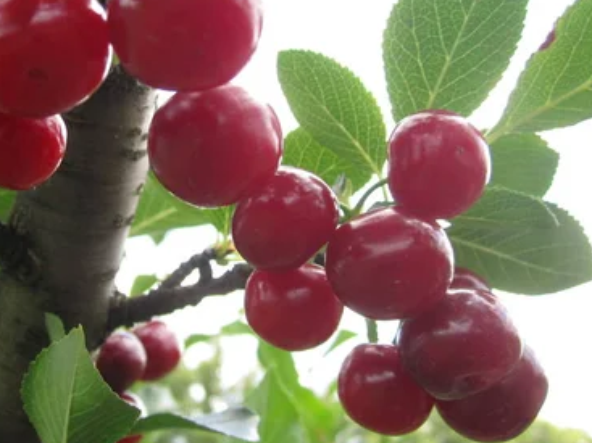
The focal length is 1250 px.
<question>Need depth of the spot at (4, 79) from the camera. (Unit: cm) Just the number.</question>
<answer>17.1</answer>
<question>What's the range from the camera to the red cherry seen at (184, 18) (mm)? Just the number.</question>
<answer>167</answer>
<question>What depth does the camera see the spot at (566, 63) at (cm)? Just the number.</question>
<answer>21.4</answer>
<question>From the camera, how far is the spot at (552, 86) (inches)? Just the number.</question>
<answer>8.6</answer>
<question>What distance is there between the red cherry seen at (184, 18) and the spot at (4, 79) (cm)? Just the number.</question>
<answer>2.6</answer>
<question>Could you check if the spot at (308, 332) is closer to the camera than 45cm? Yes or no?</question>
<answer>yes</answer>
